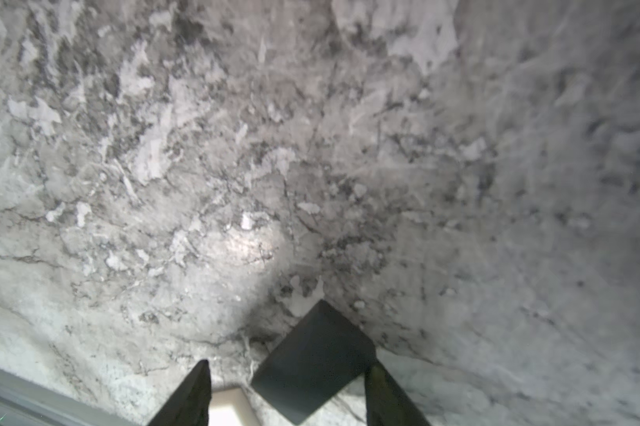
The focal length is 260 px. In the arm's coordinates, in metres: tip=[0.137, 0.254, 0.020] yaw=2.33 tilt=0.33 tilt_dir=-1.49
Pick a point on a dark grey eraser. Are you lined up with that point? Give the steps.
Dark grey eraser: at (310, 361)
Going straight down, the gripper lands at: (290, 377)
Offset right in the picture ~ 0.007 m
Offset up in the picture ~ 0.009 m
Picture right, in the arm's axes = (cos(yaw), sin(yaw)) = (cos(2.33), sin(2.33)) = (-0.688, 0.725)
Picture up, in the arm's axes = (-sin(yaw), cos(yaw)) = (-0.725, -0.688)
Move = offset right * picture right + offset up * picture up = 0.007 * (-0.688, 0.725) + 0.009 * (-0.725, -0.688) = (-0.011, -0.001) m
New position = tip + move = (0.137, 0.254) + (-0.011, -0.001) = (0.126, 0.253) m
Distance to move = sqrt((-0.011)**2 + (-0.001)**2) = 0.011 m
Lined up (within 0.02 m)? 0.011 < 0.02, so yes
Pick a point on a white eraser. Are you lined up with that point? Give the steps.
White eraser: at (234, 422)
Going straight down, the gripper lands at: (290, 377)
Offset right in the picture ~ -0.025 m
Offset up in the picture ~ -0.031 m
Picture right, in the arm's axes = (cos(yaw), sin(yaw)) = (cos(2.33), sin(2.33)) = (-0.688, 0.725)
Picture up, in the arm's axes = (-sin(yaw), cos(yaw)) = (-0.725, -0.688)
Move = offset right * picture right + offset up * picture up = -0.025 * (-0.688, 0.725) + (-0.031) * (-0.725, -0.688) = (0.040, 0.003) m
New position = tip + move = (0.137, 0.254) + (0.040, 0.003) = (0.177, 0.257) m
Distance to move = sqrt(0.040**2 + 0.003**2) = 0.040 m
Lined up (within 0.02 m)? 0.040 >= 0.02, so no
